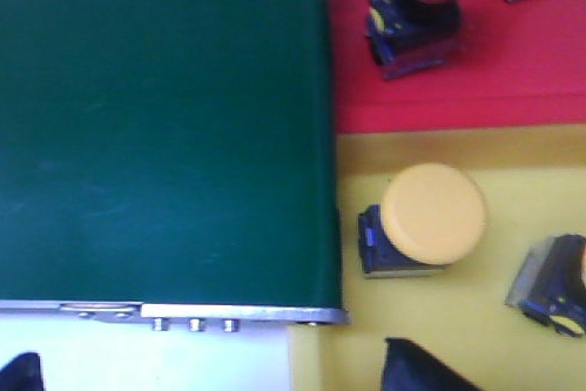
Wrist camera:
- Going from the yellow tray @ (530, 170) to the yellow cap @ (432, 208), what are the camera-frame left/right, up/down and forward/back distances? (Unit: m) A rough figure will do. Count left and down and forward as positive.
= (0.08, 0.02, -0.08)
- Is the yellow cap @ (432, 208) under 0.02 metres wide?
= No
